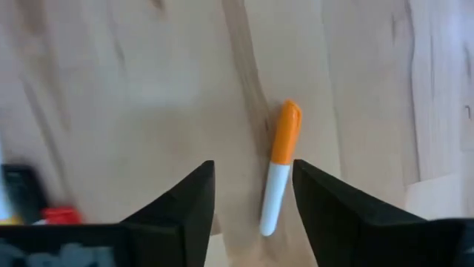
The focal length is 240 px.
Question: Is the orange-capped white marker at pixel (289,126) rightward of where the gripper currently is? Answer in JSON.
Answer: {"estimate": true}

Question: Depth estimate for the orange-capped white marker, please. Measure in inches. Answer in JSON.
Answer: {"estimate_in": 5.7}

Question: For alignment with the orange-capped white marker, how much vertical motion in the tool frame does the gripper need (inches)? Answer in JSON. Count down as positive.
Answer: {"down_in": -0.3}

